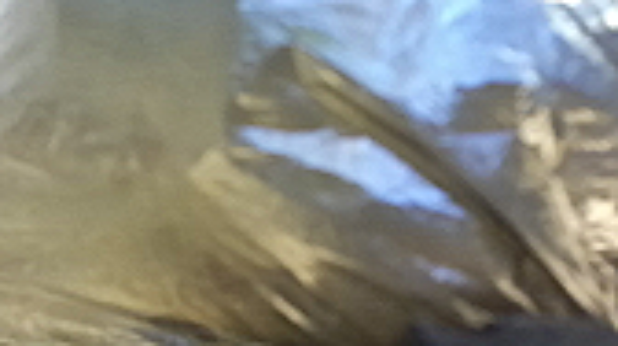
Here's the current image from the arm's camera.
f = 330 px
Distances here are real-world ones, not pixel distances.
**What distance is there between point (410, 329) and point (516, 329)?**
About 0.069 m, straight-line.

**At what distance from the camera does point (502, 325) appear?**
About 0.231 m from the camera.

**please estimate depth for point (410, 329)**
It's about 0.249 m away.

